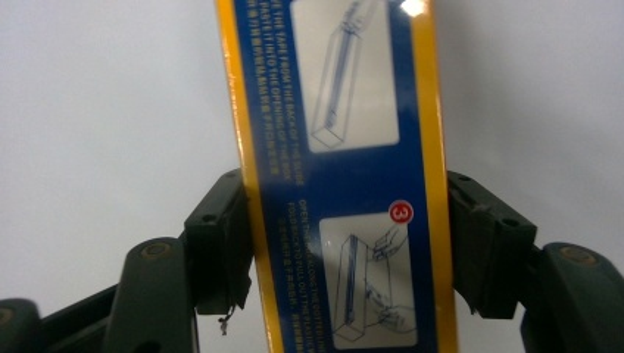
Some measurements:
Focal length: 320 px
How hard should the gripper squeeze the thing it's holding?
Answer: Gently, to avoid crushing it.
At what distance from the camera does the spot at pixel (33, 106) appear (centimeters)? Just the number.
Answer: 14.4
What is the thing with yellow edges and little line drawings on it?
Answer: It is a blue box with printed instructions on it.
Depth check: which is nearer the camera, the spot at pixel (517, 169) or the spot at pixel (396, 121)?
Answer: spot at pixel (396, 121)
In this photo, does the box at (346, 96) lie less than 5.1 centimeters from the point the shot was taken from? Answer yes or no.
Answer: No
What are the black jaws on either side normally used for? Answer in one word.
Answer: Gripping
